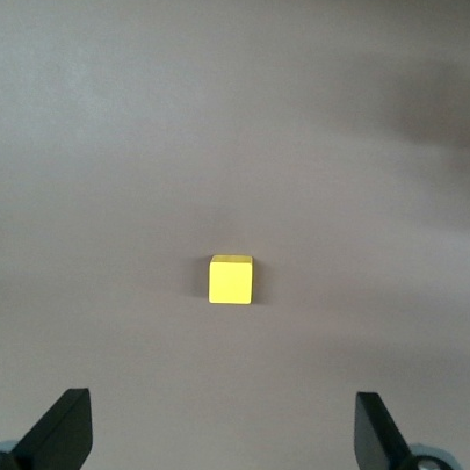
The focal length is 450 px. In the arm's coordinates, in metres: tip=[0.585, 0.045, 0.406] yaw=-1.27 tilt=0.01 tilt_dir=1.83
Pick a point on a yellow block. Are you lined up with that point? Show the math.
Yellow block: at (232, 272)
Where the gripper would land: (249, 250)
Offset right in the picture ≈ -0.018 m
Offset up in the picture ≈ -0.018 m
Picture right, in the arm's axes = (cos(yaw), sin(yaw)) = (cos(-1.27), sin(-1.27)) = (0.296, -0.955)
Picture up, in the arm's axes = (-sin(yaw), cos(yaw)) = (0.955, 0.296)
Move = offset right × picture right + offset up × picture up = -0.018 × (0.296, -0.955) + (-0.018) × (0.955, 0.296) = (-0.023, 0.012) m
New position = tip + move = (0.585, 0.045) + (-0.023, 0.012) = (0.562, 0.057) m
Length of the move = √((-0.023)² + 0.012²) = 0.026 m
Lined up (within 0.02 m)? 0.026 ≥ 0.02, so no
